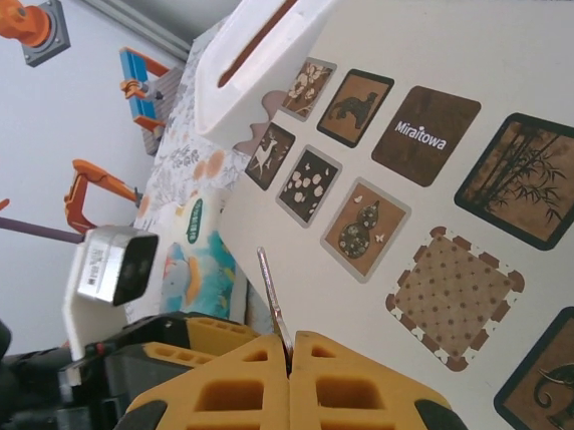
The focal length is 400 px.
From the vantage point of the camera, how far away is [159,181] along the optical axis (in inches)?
25.21

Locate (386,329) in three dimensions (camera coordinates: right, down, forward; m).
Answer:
(0.039, 0.045, 0.156)

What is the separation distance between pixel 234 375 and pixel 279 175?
7.00 inches

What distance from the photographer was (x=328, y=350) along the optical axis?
3.24 inches

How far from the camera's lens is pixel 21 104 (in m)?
0.630

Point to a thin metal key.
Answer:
[271, 295]

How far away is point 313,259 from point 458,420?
5.53 inches

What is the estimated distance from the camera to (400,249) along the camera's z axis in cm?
16.2

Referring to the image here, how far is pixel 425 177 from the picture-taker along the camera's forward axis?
0.536 feet

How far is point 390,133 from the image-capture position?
185 millimetres

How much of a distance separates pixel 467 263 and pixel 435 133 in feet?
0.190

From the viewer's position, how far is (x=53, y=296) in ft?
2.161

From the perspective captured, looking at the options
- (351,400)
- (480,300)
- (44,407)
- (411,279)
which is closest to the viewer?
(351,400)

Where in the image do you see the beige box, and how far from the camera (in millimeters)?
(447, 202), 152 millimeters

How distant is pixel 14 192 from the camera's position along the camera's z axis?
2.048ft

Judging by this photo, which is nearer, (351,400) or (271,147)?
(351,400)

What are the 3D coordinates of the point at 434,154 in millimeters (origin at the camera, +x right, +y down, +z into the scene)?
(61, -25, 164)

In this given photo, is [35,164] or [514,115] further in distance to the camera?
[35,164]

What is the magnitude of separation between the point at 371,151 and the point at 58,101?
2.157 feet
